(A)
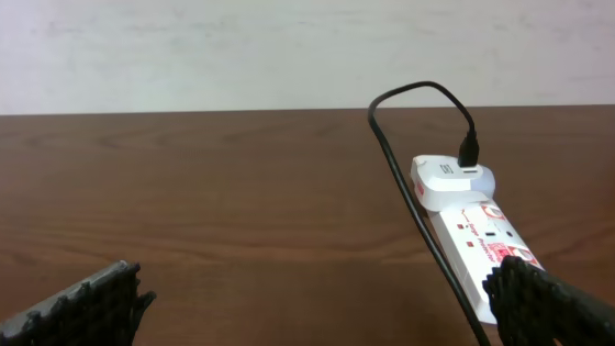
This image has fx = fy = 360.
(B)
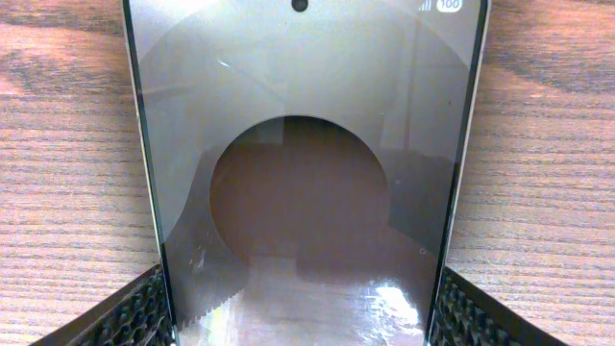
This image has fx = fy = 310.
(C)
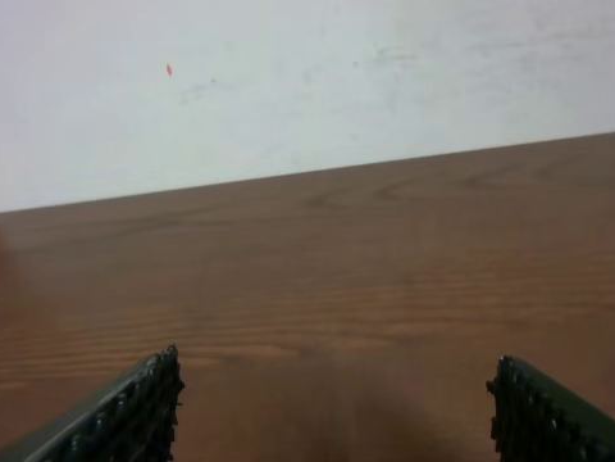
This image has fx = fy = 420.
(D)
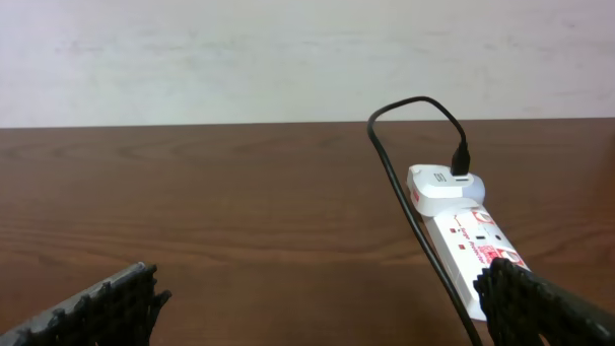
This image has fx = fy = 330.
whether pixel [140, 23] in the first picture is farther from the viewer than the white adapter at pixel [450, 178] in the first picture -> Yep
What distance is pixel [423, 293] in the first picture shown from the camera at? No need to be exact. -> About 288 mm
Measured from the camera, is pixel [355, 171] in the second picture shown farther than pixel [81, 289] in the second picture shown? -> Nope
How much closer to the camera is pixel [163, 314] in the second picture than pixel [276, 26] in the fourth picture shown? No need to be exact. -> 452 mm
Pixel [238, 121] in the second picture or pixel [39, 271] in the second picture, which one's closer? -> Pixel [238, 121] in the second picture
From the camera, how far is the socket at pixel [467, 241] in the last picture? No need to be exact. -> About 305 mm
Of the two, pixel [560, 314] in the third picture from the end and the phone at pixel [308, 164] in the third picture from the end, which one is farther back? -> Pixel [560, 314] in the third picture from the end
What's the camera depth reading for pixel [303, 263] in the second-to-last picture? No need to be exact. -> About 426 mm
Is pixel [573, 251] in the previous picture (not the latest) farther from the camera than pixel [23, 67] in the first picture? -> Nope
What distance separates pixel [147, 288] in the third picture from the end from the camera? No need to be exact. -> About 77 mm
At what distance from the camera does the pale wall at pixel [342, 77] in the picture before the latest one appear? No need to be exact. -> About 552 mm
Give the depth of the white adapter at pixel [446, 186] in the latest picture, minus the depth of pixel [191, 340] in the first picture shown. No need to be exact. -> 71 mm
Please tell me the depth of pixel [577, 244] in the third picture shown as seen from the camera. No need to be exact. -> About 376 mm
